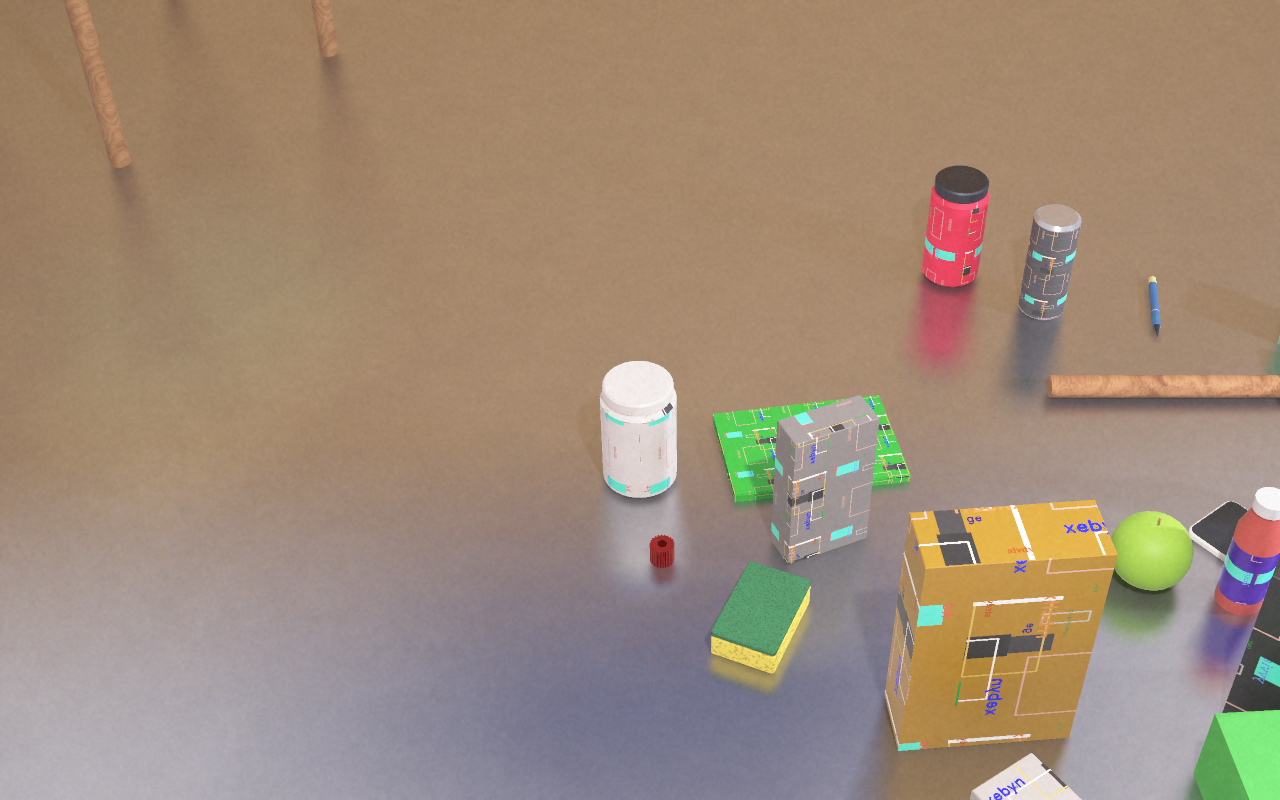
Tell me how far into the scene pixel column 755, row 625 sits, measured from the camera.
~1.47 m.
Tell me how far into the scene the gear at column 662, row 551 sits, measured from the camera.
~1.56 m.
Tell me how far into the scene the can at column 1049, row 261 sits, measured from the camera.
~1.79 m.
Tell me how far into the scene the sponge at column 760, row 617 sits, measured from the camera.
~1.48 m.
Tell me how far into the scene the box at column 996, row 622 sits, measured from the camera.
~1.29 m.
